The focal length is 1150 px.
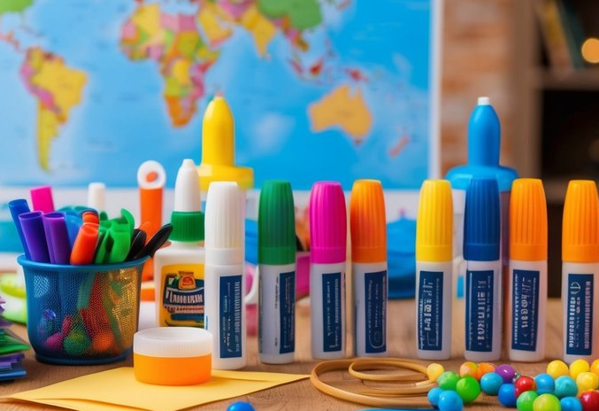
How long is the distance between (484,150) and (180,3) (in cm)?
83

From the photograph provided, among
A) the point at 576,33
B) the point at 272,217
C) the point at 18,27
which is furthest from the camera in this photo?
the point at 576,33

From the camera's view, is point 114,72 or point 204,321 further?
point 114,72

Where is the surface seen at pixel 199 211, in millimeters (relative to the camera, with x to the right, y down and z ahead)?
(-91, 5, 1044)

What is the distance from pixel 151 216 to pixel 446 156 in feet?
6.37

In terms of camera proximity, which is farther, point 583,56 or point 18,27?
point 583,56

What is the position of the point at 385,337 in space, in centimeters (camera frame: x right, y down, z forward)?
(8, 12, 105)

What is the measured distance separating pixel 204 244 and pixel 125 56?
885 millimetres

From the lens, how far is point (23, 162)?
1814 millimetres

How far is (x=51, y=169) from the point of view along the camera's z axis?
71.6 inches

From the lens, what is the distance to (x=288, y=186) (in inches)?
40.0

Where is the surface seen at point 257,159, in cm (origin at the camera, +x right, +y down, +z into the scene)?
(-7, -7, 183)

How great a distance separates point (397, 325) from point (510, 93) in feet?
6.85

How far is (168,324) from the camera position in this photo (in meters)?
1.03

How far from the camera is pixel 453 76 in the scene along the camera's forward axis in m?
3.18

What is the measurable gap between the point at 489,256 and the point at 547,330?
0.21 metres

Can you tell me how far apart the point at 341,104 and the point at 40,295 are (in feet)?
2.97

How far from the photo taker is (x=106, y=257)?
1.00m

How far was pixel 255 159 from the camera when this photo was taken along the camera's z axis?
6.00 feet

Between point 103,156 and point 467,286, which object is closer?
point 467,286

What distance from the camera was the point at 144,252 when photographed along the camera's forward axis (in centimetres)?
103

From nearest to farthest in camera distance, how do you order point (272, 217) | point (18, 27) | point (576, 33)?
point (272, 217)
point (18, 27)
point (576, 33)

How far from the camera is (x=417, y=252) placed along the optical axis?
3.43 feet
